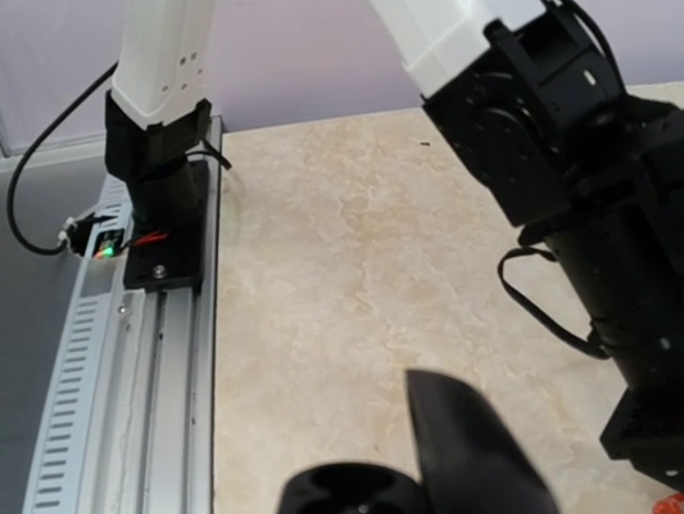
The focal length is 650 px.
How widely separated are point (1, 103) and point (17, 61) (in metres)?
0.06

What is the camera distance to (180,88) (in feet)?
1.60

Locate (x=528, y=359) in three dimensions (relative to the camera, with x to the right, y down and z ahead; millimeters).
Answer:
(135, 74, 462)

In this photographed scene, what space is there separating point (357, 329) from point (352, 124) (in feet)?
1.09

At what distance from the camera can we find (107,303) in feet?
1.79

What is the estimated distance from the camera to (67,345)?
509 mm

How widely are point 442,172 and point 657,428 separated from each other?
15.98 inches

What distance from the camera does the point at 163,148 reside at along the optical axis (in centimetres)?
53.2

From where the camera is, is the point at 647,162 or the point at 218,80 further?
the point at 218,80

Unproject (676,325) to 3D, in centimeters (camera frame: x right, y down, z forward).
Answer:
(15.8, 3.2, 28.8)

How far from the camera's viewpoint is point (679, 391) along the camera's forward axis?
296 mm

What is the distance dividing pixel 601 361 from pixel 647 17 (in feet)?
1.85

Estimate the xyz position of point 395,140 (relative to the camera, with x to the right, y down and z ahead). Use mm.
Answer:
(60, -129, 720)

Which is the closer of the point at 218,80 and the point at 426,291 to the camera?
the point at 426,291

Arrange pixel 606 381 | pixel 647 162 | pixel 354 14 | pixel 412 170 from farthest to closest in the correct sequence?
pixel 354 14
pixel 412 170
pixel 606 381
pixel 647 162

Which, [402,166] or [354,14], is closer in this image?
[402,166]

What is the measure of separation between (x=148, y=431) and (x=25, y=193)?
1.315 ft

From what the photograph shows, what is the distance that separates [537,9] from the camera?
0.29 metres

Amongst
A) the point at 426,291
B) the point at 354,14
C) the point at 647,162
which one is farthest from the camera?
the point at 354,14

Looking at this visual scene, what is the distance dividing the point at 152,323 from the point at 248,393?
0.12 meters

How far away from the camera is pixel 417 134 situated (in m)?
0.73

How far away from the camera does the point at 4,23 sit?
27.14 inches

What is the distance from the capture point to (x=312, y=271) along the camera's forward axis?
55.9 centimetres
